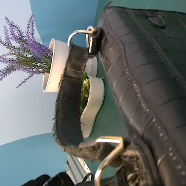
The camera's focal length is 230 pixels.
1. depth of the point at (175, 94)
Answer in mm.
109 mm
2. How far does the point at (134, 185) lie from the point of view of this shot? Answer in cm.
11.0 cm
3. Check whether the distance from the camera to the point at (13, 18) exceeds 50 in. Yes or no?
no
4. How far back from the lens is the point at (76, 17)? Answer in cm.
79.9 cm
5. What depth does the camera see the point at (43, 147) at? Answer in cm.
85.9 cm
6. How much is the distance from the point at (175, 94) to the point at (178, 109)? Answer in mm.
11 mm
